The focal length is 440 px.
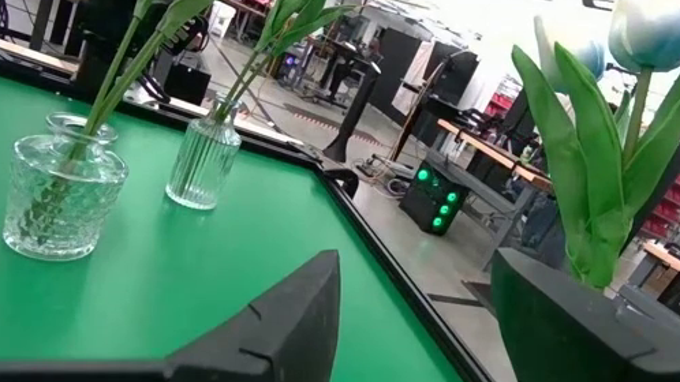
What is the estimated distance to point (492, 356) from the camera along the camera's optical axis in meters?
2.280

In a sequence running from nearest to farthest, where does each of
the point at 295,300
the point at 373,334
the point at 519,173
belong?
the point at 295,300 → the point at 373,334 → the point at 519,173

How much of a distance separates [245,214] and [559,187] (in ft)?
1.370

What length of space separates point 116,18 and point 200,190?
0.290 m

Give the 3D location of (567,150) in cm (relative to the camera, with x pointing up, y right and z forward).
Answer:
(1.9, 10.5, 19.9)

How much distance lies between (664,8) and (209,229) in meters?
0.430

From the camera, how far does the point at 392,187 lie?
14.515ft

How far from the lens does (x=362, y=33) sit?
5.820 m

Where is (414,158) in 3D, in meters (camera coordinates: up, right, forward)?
(0.373, 0.877, 5.170)

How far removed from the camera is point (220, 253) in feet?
1.484

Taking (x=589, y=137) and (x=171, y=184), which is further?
(x=171, y=184)

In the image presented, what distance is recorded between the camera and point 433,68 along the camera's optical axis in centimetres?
463.4

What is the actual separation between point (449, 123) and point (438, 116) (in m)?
0.209

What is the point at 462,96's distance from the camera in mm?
4498

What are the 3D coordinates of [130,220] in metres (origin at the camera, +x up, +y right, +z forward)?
(-0.029, -0.202, 0.440)

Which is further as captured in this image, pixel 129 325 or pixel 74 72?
pixel 74 72

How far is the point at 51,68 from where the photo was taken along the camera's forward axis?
691 millimetres

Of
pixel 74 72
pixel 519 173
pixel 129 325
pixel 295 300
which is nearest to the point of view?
pixel 295 300

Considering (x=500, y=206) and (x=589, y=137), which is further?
(x=500, y=206)

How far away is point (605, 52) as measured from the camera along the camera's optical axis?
0.205 m

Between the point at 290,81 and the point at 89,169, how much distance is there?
591.3cm

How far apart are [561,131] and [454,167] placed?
3867 millimetres

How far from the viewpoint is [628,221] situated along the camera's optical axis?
0.601 ft
